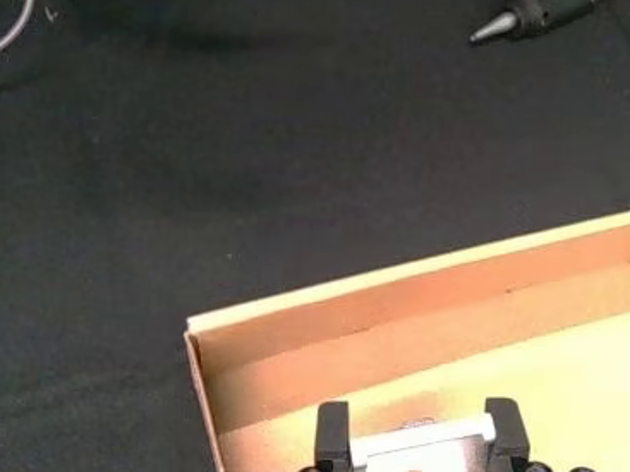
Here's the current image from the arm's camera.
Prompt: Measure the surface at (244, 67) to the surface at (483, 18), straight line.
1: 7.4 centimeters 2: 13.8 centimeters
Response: 2

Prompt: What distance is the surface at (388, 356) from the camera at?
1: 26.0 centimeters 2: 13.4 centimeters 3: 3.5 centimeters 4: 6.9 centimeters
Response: 1

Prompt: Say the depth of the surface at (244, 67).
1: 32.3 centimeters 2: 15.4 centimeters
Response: 1

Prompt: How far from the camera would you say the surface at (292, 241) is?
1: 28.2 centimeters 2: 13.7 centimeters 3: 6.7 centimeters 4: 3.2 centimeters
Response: 1

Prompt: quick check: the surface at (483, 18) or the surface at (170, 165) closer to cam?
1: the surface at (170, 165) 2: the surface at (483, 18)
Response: 1

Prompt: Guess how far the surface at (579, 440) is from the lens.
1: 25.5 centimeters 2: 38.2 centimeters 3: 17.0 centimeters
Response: 1

